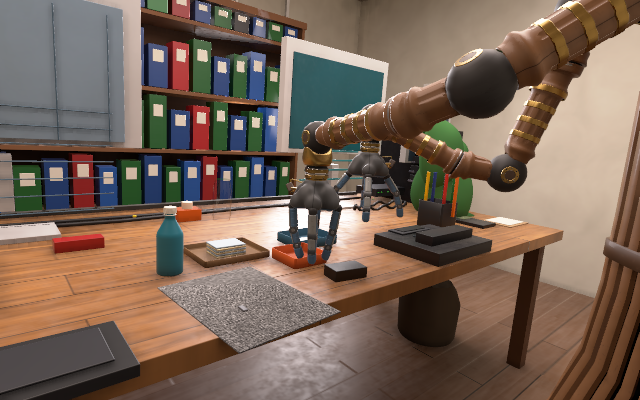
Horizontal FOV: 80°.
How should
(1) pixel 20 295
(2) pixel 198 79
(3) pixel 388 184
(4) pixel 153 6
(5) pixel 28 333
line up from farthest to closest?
1. (2) pixel 198 79
2. (4) pixel 153 6
3. (3) pixel 388 184
4. (1) pixel 20 295
5. (5) pixel 28 333

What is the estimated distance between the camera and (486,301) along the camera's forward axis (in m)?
2.900

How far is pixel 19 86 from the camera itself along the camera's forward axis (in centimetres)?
116.4

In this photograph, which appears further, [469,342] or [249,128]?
[249,128]

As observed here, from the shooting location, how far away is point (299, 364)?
1946 mm

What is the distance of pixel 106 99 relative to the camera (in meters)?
1.319

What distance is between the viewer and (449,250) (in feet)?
4.178

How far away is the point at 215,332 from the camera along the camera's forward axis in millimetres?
743

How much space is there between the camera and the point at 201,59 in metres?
3.126

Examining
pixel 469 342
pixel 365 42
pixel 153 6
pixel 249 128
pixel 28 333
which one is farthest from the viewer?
pixel 365 42

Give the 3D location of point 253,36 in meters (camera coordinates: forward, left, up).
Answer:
(3.388, 0.588, 1.447)

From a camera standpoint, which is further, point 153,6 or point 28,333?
point 153,6

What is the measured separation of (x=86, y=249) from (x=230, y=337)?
0.707 meters

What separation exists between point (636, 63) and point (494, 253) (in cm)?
248.1

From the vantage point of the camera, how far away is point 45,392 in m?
0.523

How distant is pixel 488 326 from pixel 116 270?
2.297 metres

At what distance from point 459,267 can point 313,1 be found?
400.8 cm

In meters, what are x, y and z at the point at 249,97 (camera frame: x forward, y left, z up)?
(3.464, 0.638, 0.927)

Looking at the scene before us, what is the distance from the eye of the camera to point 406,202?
233.5 centimetres

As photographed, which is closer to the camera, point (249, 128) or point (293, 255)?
point (293, 255)

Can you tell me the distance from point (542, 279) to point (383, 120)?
337.9 cm

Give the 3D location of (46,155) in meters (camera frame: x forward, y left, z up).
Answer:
(2.843, 2.031, 0.330)

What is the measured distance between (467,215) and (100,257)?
5.919ft
